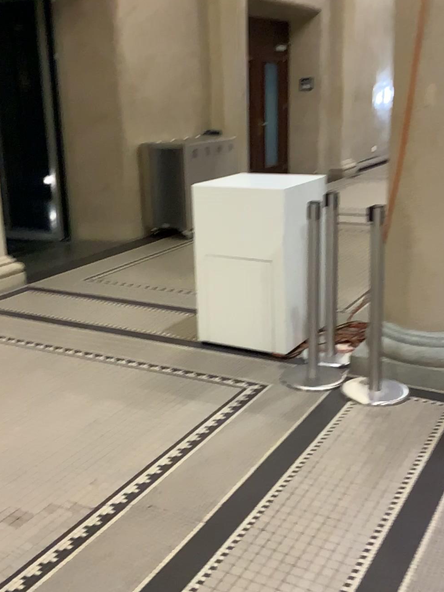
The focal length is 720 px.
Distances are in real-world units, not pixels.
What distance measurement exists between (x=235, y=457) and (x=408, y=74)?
2.00m

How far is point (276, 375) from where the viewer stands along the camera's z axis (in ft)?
12.8

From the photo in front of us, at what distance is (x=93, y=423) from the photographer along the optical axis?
3.39m

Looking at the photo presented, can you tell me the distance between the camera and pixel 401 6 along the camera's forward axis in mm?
3577

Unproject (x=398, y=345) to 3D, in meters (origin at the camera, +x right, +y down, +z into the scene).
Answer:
(0.91, 0.26, 3.76)

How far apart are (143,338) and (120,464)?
5.05 feet

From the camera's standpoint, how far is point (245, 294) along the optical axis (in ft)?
13.9

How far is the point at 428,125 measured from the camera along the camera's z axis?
3.46 metres

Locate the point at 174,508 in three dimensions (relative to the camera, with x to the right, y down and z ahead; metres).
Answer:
(-0.18, 0.79, 2.71)

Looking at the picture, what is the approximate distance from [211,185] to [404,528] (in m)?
2.31

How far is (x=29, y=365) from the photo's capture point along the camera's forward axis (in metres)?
4.10

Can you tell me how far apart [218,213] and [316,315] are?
33.2 inches

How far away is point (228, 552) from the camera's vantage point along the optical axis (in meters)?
2.45

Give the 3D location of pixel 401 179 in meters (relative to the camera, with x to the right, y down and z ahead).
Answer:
(0.89, -0.58, 3.55)

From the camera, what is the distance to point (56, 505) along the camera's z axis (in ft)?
8.98

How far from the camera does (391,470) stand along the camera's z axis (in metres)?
2.91
